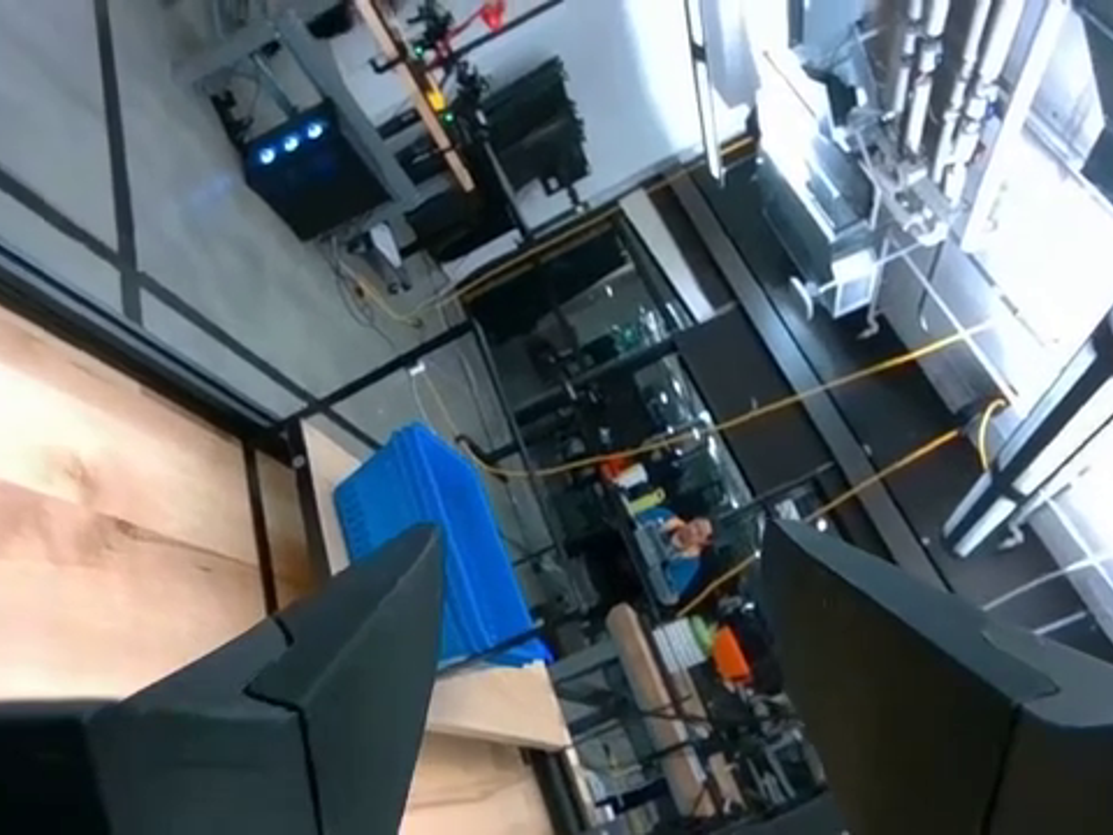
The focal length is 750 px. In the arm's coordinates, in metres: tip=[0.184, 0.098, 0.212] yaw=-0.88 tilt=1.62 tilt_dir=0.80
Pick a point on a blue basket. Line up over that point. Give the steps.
Blue basket: at (416, 485)
Where the gripper would land: left of the image
Error right in the image ≈ 0.051 m
Error up in the image ≈ 0.319 m
Image right, in the arm's axes = (cos(yaw), sin(yaw)) = (cos(-0.88), sin(-0.88)) = (0.637, -0.771)
Image up, in the arm's axes = (-sin(yaw), cos(yaw)) = (0.771, 0.637)
Move = error right · image right + error up · image up = 0.051 · (0.637, -0.771) + 0.319 · (0.771, 0.637) = (0.278, 0.164) m
Target = tip + move = (0.184, 0.098) + (0.278, 0.164) = (0.462, 0.262) m
Distance to move = √(0.278² + 0.164²) = 0.323 m
Lined up before the move (within 0.02 m)? 0.323 ≥ 0.02, so no
